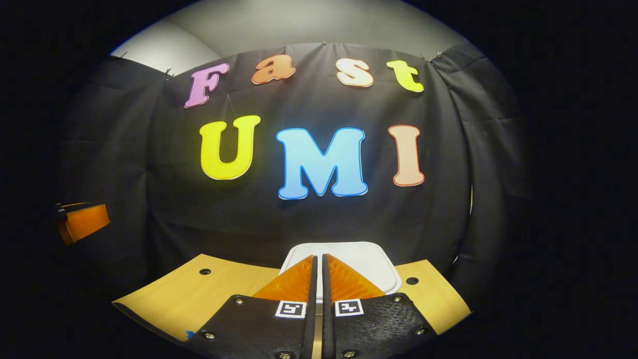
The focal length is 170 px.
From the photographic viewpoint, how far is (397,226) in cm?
64.4

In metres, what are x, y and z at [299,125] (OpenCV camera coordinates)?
(-0.078, -0.243, 0.619)

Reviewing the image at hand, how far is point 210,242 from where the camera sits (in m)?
0.604

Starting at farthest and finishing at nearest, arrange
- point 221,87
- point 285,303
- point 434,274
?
point 221,87
point 434,274
point 285,303

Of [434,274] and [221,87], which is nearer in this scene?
[434,274]

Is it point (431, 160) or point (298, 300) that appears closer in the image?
point (298, 300)

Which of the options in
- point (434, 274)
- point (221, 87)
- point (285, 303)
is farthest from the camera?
point (221, 87)

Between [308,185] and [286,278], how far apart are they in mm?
526

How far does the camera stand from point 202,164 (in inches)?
23.11

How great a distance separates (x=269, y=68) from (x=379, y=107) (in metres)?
0.569

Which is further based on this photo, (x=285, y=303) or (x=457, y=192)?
(x=457, y=192)

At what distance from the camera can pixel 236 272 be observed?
500 mm

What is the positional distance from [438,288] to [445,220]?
405 millimetres

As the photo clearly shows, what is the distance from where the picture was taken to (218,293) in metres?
0.346

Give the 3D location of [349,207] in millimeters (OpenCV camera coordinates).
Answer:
(117, 122, 629)

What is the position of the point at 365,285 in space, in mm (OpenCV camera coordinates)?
(29, 75, 81)

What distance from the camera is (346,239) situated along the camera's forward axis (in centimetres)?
63.2

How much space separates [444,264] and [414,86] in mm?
1127

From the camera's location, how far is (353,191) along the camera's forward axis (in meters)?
0.623

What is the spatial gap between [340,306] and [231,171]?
0.665 metres

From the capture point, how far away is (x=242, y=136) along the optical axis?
60.8 centimetres

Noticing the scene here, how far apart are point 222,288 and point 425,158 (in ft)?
3.352

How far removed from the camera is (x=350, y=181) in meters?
0.621
